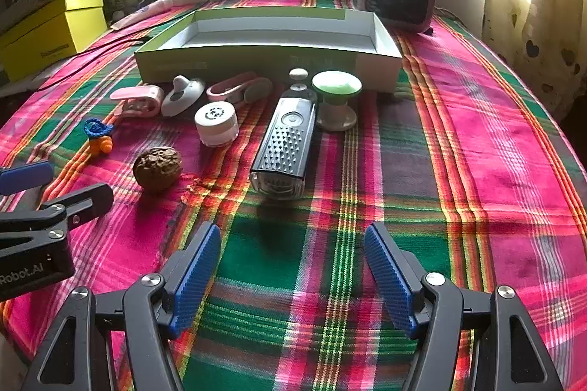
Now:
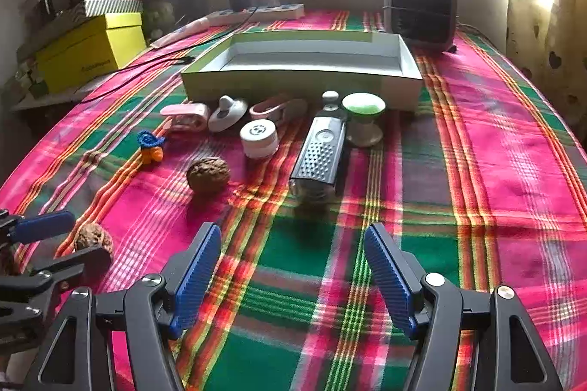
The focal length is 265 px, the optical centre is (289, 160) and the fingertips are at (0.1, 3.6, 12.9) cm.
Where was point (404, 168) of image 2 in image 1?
[383, 156]
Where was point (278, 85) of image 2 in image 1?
[240, 63]
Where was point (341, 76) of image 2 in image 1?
[311, 53]
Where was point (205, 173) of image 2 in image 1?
[152, 167]
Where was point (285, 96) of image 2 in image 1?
[247, 75]
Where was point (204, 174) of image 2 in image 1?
[152, 168]
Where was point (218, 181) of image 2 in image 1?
[168, 175]
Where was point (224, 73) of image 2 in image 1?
[180, 51]
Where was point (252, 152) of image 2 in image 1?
[208, 139]
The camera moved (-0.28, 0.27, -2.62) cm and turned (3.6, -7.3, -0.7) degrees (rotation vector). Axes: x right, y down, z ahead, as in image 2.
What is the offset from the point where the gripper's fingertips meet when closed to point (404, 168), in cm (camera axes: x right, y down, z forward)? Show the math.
Same point in image 1: (383, 156)
Lens distortion: too large to triangulate
Estimated depth ≈ 17.8 cm
Right of the camera ≈ 8.2 cm
Down from the camera ≈ 0.6 cm
Offset = (right, down, depth) - fingertips = (8.2, 0.6, 17.8) - (0.1, 3.6, 12.9) = (8.1, -3.0, 4.9) cm
If I closed now, would that point be between the fingertips? no
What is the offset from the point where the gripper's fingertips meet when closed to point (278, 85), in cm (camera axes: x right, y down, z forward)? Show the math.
Same point in image 1: (240, 63)
Lens distortion: small
Without the rotation = (240, 63) rotated by (-3.6, 7.3, 0.7) degrees = (276, 82)
Parallax in y = 82 - 85 = -3 px, too small to triangulate
Estimated depth ≈ 24.0 cm
Right of the camera ≈ -1.0 cm
Down from the camera ≈ -7.0 cm
Offset = (right, down, depth) - fingertips = (-1.0, -7.0, 24.0) - (0.1, 3.6, 12.9) = (-1.1, -10.6, 11.1) cm
If I closed now, would that point be between the fingertips? no
